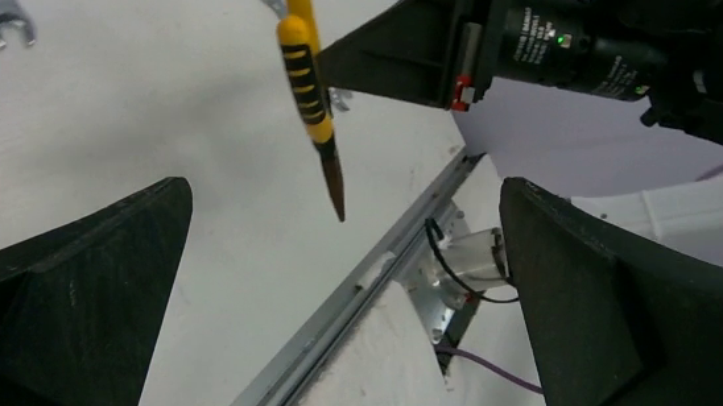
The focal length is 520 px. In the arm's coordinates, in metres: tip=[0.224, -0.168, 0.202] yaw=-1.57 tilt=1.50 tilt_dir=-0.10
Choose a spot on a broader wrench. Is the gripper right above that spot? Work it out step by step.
Broader wrench: at (0, 11)
Where the gripper would land: (24, 301)
Error right in the picture ≈ -0.066 m
Error up in the picture ≈ 0.153 m
Picture right, in the arm's axes = (cos(yaw), sin(yaw)) = (cos(-1.57), sin(-1.57)) = (0.001, -1.000)
Picture up, in the arm's axes = (-sin(yaw), cos(yaw)) = (1.000, 0.001)
Move = error right · picture right + error up · picture up = -0.066 · (0.001, -1.000) + 0.153 · (1.000, 0.001) = (0.153, 0.066) m
New position = tip + move = (0.224, -0.168) + (0.153, 0.066) = (0.377, -0.102) m
Distance to move = √(0.153² + 0.066²) = 0.167 m
Lined up (within 0.02 m)? 0.167 ≥ 0.02, so no
